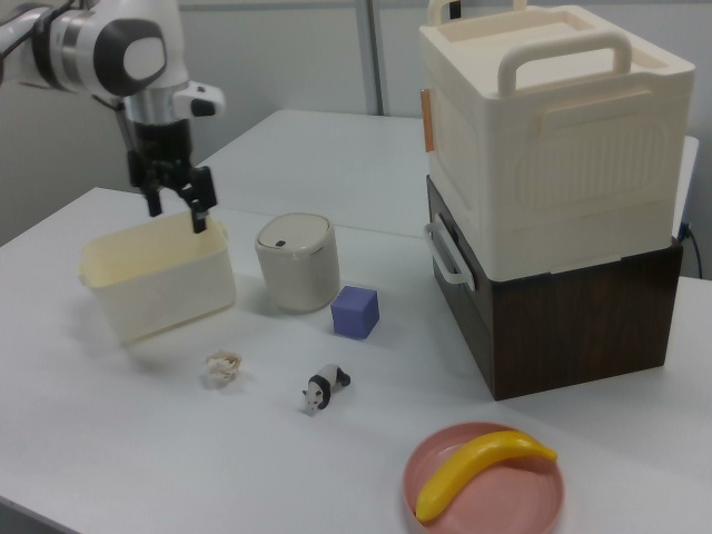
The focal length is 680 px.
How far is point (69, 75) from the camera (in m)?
0.79
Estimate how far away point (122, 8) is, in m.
0.79
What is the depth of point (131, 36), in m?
0.78
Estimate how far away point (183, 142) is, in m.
0.93
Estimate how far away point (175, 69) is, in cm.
88.3
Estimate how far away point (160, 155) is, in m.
0.93
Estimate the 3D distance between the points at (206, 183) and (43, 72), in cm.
24.5
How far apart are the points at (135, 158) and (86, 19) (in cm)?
25.0
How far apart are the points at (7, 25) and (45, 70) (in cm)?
6.6
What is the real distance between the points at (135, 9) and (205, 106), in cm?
15.1
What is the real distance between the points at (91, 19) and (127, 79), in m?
0.07
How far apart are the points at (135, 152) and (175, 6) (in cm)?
23.1
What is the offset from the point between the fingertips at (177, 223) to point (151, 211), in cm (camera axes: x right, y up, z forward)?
-4.1, 1.8, 0.9
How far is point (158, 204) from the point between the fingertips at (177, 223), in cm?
4.8
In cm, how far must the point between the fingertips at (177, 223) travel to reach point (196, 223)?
5.2
